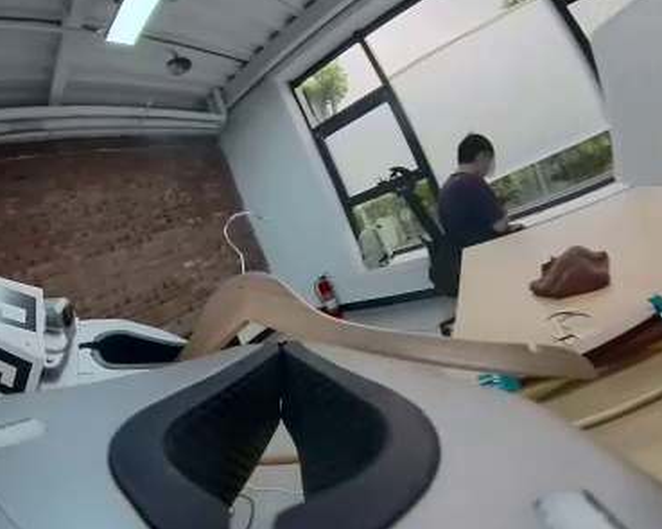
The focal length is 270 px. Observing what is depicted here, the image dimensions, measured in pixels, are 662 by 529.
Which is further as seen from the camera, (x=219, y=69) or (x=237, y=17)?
(x=219, y=69)

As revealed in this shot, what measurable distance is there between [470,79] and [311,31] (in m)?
1.489

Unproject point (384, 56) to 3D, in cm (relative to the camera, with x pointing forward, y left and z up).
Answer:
(207.6, -57.5, 188.8)

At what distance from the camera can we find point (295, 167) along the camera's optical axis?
2668 mm

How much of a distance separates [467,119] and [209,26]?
2.320 metres

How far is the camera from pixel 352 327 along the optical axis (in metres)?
0.206

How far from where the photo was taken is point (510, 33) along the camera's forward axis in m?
1.564

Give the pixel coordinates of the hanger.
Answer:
(422, 341)

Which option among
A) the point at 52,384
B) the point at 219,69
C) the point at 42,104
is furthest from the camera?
the point at 219,69

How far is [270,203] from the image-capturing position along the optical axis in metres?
2.963

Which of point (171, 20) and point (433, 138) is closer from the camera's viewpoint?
point (171, 20)

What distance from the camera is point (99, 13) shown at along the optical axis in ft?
2.864

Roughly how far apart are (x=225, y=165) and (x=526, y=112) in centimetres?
316.9

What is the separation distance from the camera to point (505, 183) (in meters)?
2.090

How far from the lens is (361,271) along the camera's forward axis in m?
2.750

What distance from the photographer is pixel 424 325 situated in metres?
2.075

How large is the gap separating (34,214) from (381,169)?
3.041 m

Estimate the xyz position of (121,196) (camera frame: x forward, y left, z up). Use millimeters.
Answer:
(1912, 1856, 549)
